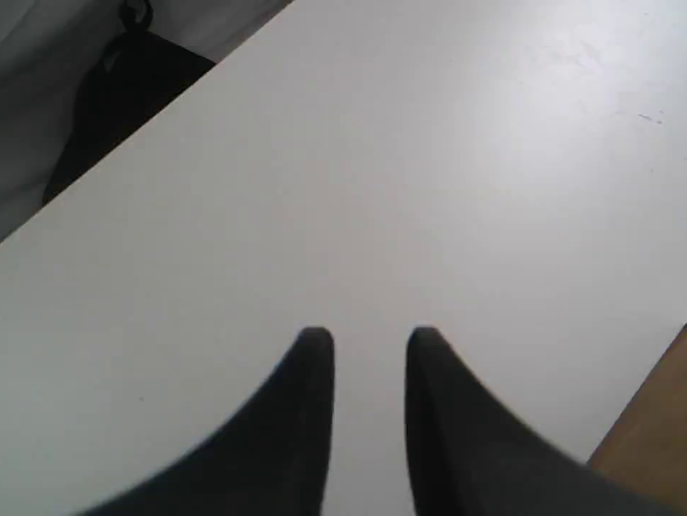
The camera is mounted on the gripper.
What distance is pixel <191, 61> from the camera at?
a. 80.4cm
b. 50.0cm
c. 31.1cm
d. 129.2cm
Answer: d
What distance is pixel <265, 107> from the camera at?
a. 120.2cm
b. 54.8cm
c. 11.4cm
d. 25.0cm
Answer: b
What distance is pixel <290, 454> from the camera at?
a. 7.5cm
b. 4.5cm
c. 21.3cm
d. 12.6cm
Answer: a
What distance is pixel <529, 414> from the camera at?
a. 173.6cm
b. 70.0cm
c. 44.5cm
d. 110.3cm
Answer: c
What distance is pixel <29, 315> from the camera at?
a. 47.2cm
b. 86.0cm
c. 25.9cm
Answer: a
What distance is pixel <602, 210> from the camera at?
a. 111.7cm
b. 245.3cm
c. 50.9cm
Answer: c
